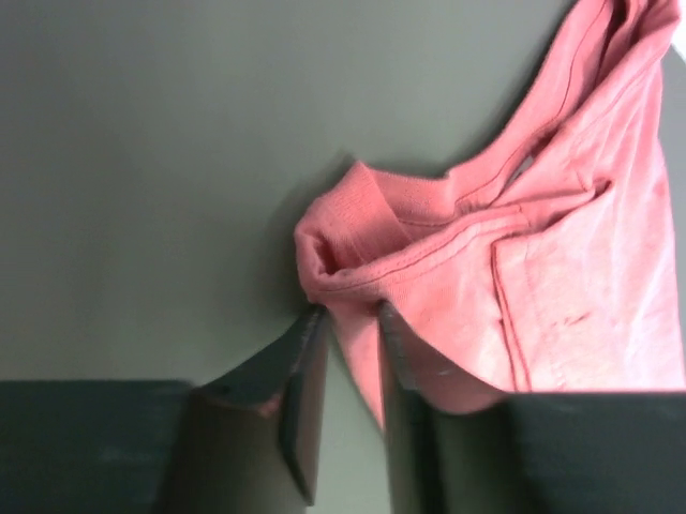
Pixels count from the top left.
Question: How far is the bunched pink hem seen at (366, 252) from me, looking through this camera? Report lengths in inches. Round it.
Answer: About 6 in

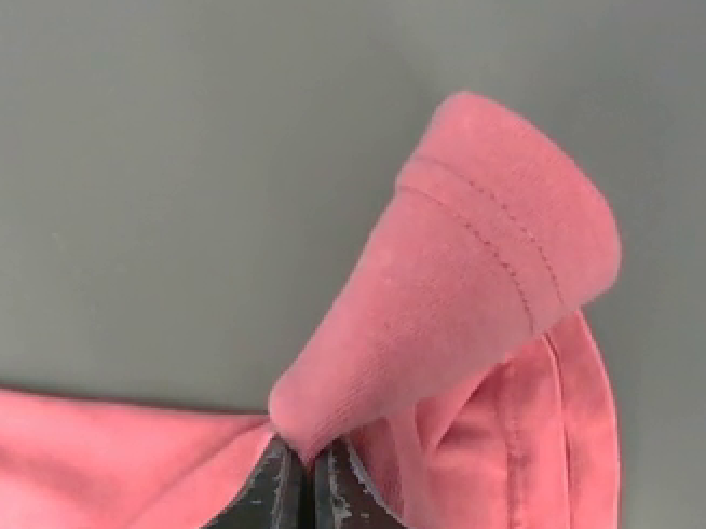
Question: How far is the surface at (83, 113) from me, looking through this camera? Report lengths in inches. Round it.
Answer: About 12 in

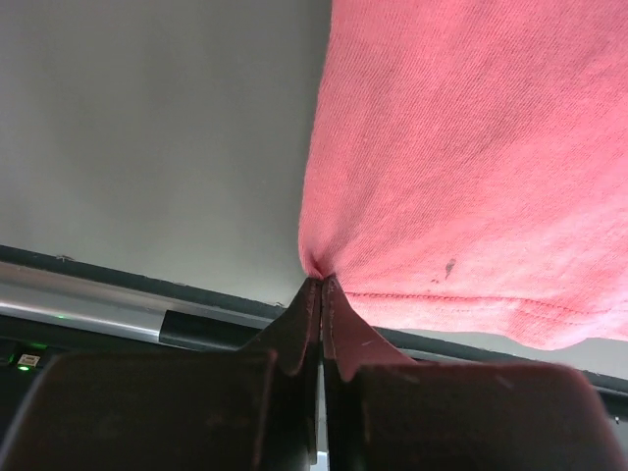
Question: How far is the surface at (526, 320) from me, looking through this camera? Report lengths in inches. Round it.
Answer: About 6 in

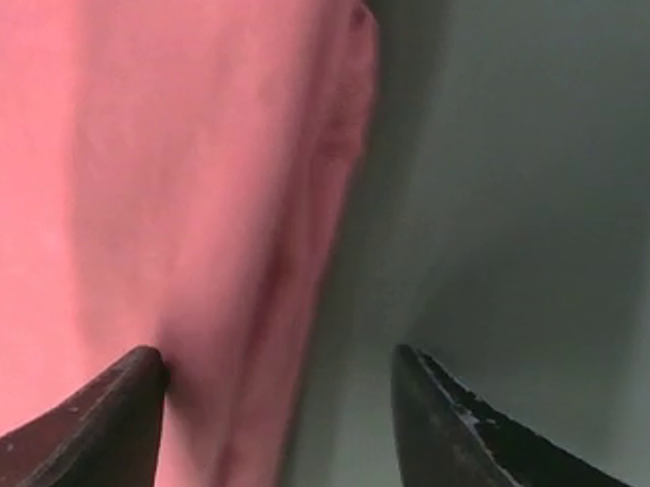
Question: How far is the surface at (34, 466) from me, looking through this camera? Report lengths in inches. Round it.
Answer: About 3 in

